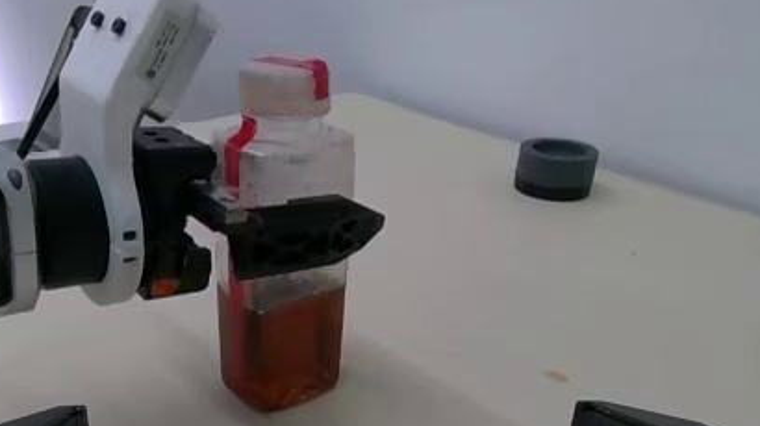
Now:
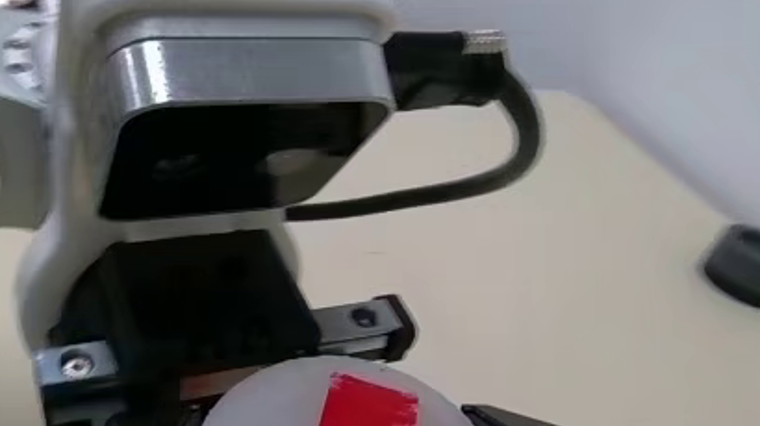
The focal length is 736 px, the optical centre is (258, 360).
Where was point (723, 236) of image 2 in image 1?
[520, 152]
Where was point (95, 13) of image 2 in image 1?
moved
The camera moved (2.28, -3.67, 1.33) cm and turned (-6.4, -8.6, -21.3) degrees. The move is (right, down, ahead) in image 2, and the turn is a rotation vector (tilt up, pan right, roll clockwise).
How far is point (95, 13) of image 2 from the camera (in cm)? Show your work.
Match in image 1: it moved, so can't triangulate
Estimated depth ≈ 8.9 cm
